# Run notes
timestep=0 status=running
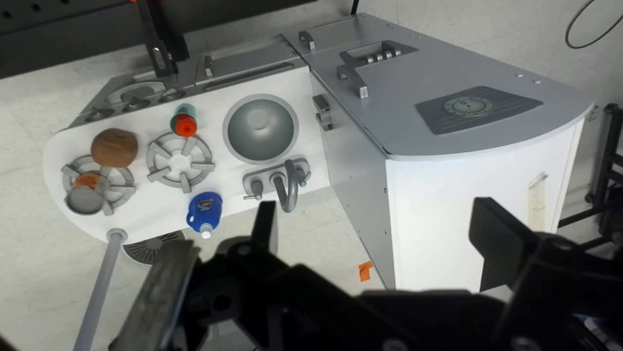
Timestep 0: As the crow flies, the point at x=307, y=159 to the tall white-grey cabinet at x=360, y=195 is 271 millimeters.
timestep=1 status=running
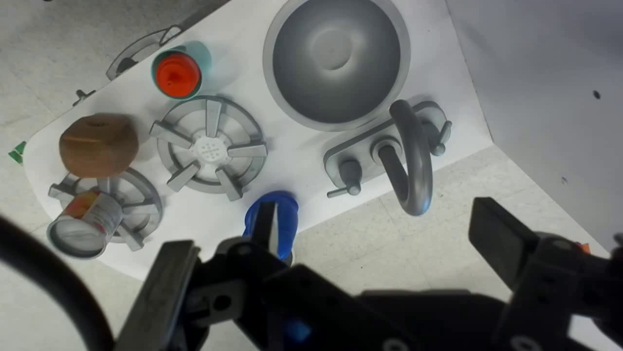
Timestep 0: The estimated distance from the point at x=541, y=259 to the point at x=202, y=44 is 1158 millimeters.
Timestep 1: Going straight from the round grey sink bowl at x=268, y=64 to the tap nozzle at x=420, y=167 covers 215 millimeters.
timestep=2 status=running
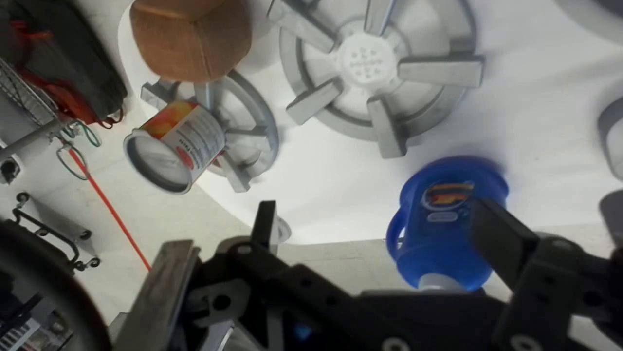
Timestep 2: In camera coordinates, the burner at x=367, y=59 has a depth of 242 millimeters.
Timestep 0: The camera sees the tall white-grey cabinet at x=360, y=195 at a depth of 581 millimeters.
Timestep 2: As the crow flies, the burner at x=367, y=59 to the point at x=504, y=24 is 82 millimeters.
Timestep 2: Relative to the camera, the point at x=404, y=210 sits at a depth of 268 millimeters.
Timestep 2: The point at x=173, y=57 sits 227 millimeters from the camera.
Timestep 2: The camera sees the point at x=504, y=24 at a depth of 208 millimeters.
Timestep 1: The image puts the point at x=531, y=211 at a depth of 1067 millimeters.
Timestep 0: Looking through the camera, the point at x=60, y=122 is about 1089 millimeters away.
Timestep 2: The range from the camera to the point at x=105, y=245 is 2011 millimeters.
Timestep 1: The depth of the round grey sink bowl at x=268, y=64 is 407 millimeters.
